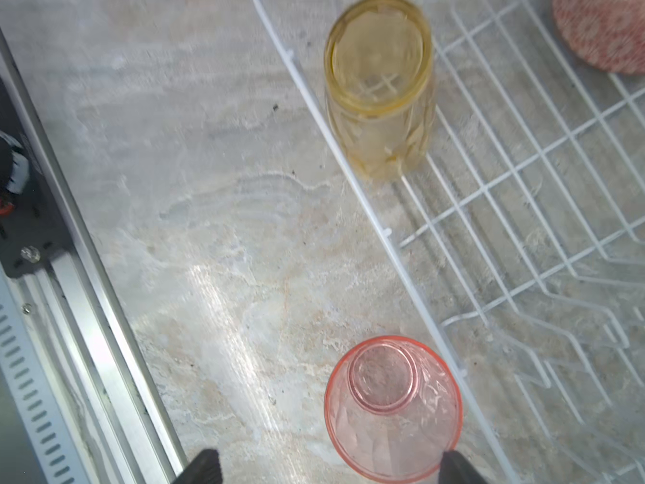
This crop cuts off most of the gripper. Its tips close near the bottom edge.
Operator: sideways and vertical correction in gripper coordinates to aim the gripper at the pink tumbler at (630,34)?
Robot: To center the pink tumbler at (630,34) on the tool axis, the gripper moves 21.6 cm right and 13.2 cm up.
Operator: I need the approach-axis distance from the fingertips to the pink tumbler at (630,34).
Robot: The forward distance from the fingertips along the gripper's pointing direction to the pink tumbler at (630,34) is 21.3 cm.
